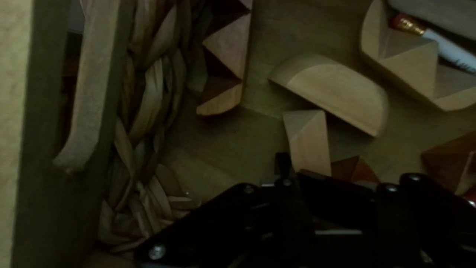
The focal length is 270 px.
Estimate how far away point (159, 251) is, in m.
0.086
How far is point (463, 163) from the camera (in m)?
0.150
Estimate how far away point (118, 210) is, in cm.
12.6
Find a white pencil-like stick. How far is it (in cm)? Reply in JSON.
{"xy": [446, 48], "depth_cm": 13.9}
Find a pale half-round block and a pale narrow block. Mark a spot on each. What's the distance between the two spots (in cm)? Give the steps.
Pale half-round block: at (331, 93), depth: about 13.9 cm
Pale narrow block: at (308, 145), depth: about 14.1 cm
Difference across the image: about 2.9 cm
Depth difference = 14.1 - 13.9 = 0.2 cm
Total distance = sqrt(difference across the image^2 + depth difference^2) = sqrt(2.9^2 + 0.2^2) = 2.9 cm
